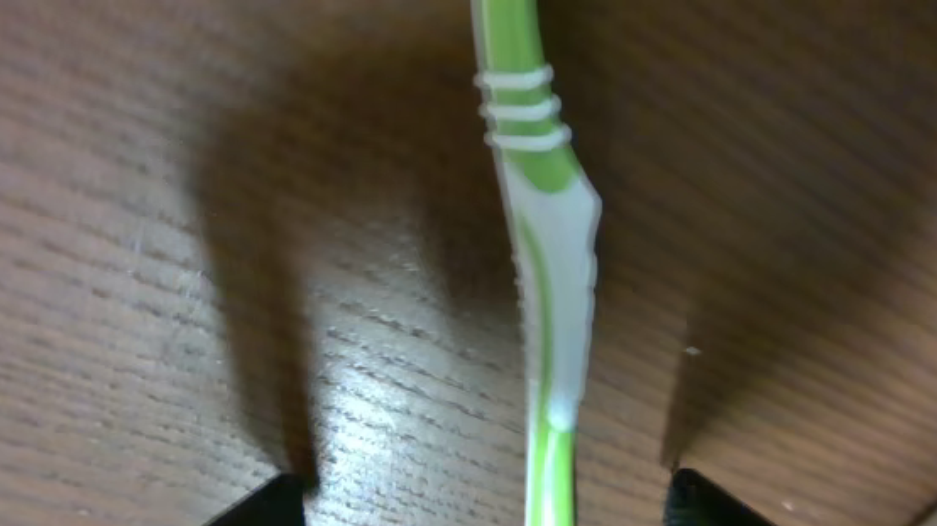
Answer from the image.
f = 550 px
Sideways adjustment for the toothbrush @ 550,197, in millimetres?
right 12 mm
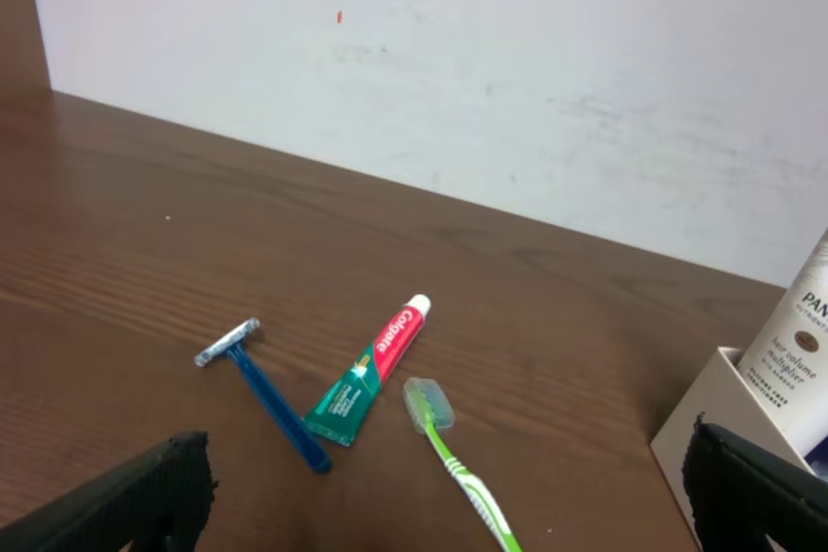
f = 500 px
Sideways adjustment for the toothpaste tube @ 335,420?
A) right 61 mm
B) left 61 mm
B
